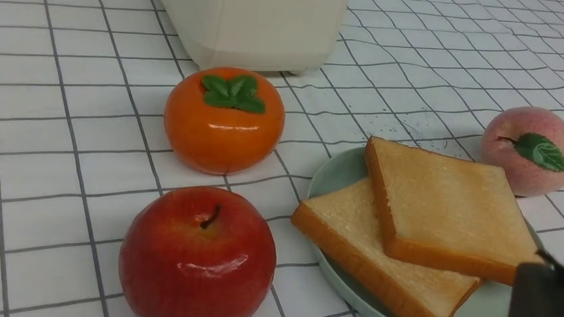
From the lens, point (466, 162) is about 47.4 cm away.
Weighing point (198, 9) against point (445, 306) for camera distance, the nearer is point (445, 306).
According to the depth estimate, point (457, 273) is 38.8 cm from the camera.
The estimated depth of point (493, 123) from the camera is 51.6 cm.
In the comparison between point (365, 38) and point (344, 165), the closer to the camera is point (344, 165).
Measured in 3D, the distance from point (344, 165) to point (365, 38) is 25.2 cm.
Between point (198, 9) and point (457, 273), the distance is 28.1 cm.
